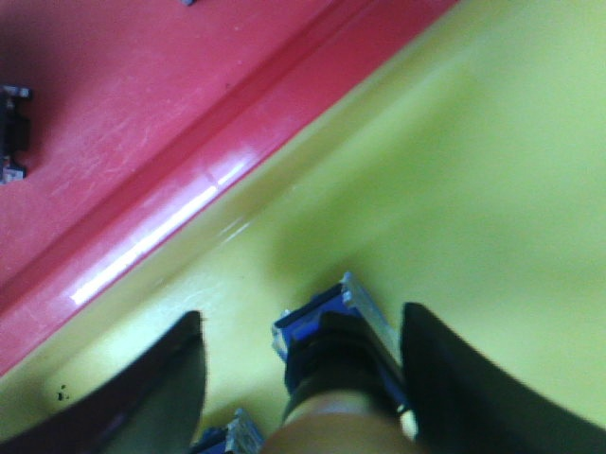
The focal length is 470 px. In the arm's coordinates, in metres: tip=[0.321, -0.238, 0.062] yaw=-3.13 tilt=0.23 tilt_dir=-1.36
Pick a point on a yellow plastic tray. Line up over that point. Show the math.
Yellow plastic tray: at (449, 183)
Spot straight below the gripper: (311, 343)
Offset right in the image ≈ 0.045 m
Offset up in the image ≈ 0.035 m
Image right, in the arm's axes = (cos(yaw), sin(yaw)) = (cos(-3.13), sin(-3.13)) = (-1.000, -0.012)
Image up, in the arm's axes = (-sin(yaw), cos(yaw)) = (0.012, -1.000)
Move = offset right × image right + offset up × image up = 0.045 × (-1.000, -0.012) + 0.035 × (0.012, -1.000) = (-0.045, -0.036) m
Goal = tip + move = (0.321, -0.238) + (-0.045, -0.036) = (0.276, -0.274) m
Length of the move = √((-0.045)² + (-0.036)²) = 0.058 m
Lined up to begin with (within 0.02 m)? 0.058 ≥ 0.02, so no
